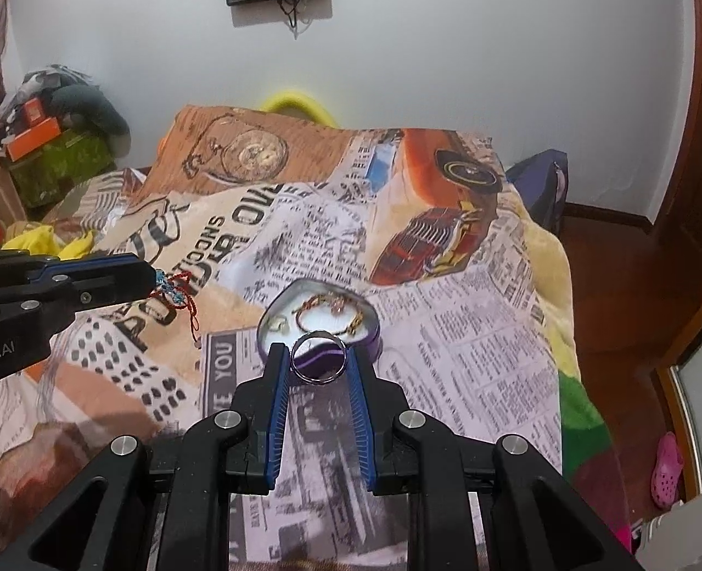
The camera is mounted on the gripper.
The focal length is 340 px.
Input: I need to know: is the heart-shaped tin at [375, 326] over 20 inches from the camera?
Output: No
Input: Is point [107, 152] at less than 23 inches from the camera?
Output: No
Input: What is the distance between the camera and point [524, 248]? Don't use digits.
Output: Seventeen inches
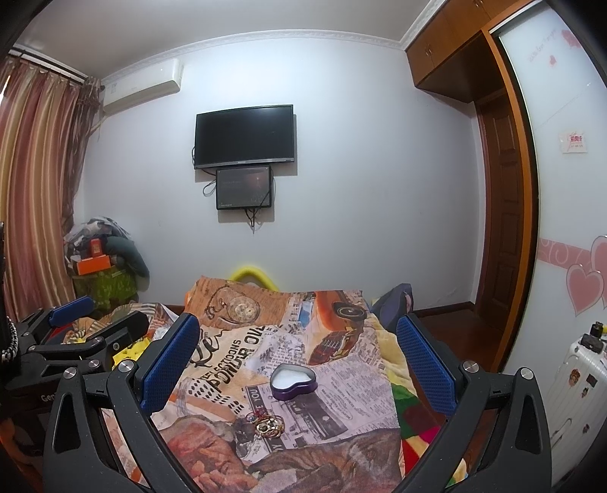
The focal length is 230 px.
Input: I need to know: is point [274, 415] over 19 inches from the camera?
Output: No
Input: Is point [199, 435] at less than 19 inches from the camera?
Output: Yes
Input: What is the distance between the camera and point [98, 255]? Don't use digits.
Output: Forty-nine inches
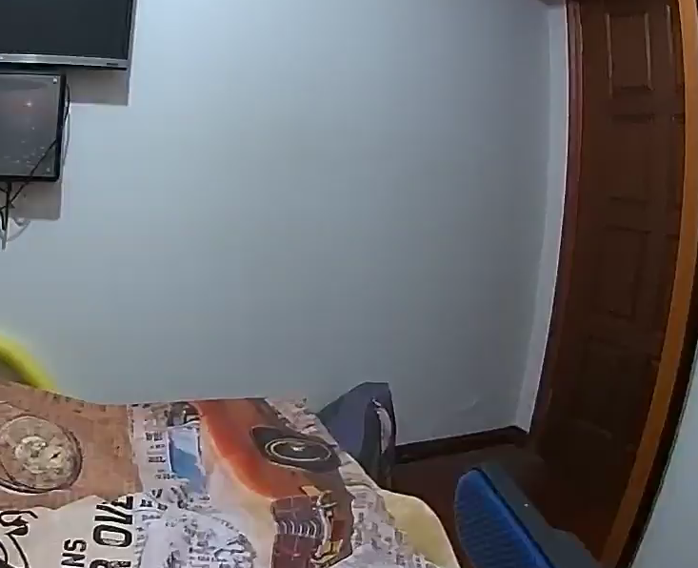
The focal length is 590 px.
Input: I need to know: is the bedspread at [58, 546] over 10 inches from the camera?
Output: Yes
Input: Is point [125, 461] at less than 60 inches from the camera?
Output: Yes
Input: What is the distance between the camera and point [209, 415]? Don't use digits.
Output: Forty inches
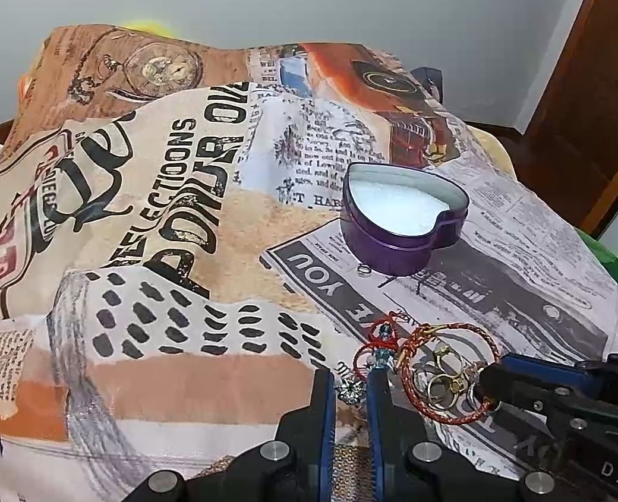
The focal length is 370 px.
Input: I need to know: is the blanket at [162, 239] over 5 inches from the camera?
Output: Yes
Input: Is the purple heart-shaped tin at [403, 221] at less than 20 inches from the camera?
Output: Yes
Input: What is the distance between the camera and point [153, 178]? Don't use digits.
Output: Eleven inches
